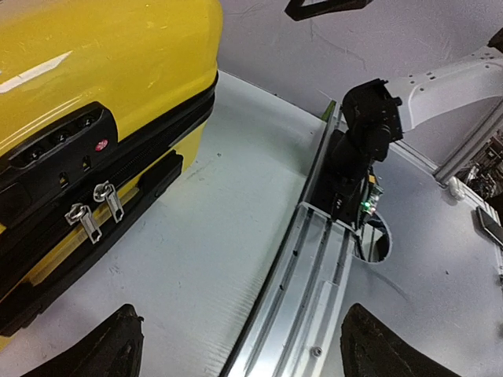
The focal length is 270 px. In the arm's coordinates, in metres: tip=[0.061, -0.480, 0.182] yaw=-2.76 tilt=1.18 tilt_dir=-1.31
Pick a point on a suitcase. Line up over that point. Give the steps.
Suitcase: pixel (95, 64)
Spot straight below the gripper: (192, 353)
Offset right in the picture ≈ -0.090 m
Offset up in the picture ≈ 0.100 m
Picture right, in the arm's axes = (cos(yaw), sin(yaw)) = (cos(-2.76), sin(-2.76)) = (-0.928, -0.372)
Picture up, in the arm's axes = (-sin(yaw), cos(yaw)) = (0.372, -0.928)
Move = offset right × picture right + offset up × picture up = -0.090 × (-0.928, -0.372) + 0.100 × (0.372, -0.928) = (0.121, -0.059) m
Target = tip + move = (0.061, -0.480) + (0.121, -0.059) = (0.182, -0.539) m
Length of the move = √(0.121² + (-0.059)²) = 0.135 m
Lined up to begin with (within 0.02 m)? 0.135 ≥ 0.02, so no
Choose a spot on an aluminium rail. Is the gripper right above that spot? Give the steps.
Aluminium rail: pixel (314, 260)
Spot straight below the gripper: (192, 353)
Offset right in the picture ≈ 0.132 m
Offset up in the picture ≈ 0.110 m
Picture right, in the arm's axes = (cos(yaw), sin(yaw)) = (cos(-2.76), sin(-2.76)) = (-0.928, -0.372)
Picture up, in the arm's axes = (-sin(yaw), cos(yaw)) = (0.372, -0.928)
Move = offset right × picture right + offset up × picture up = 0.132 × (-0.928, -0.372) + 0.110 × (0.372, -0.928) = (-0.082, -0.151) m
Target = tip + move = (0.061, -0.480) + (-0.082, -0.151) = (-0.021, -0.631) m
Length of the move = √((-0.082)² + (-0.151)²) = 0.172 m
Lined up (within 0.02 m)? 0.172 ≥ 0.02, so no
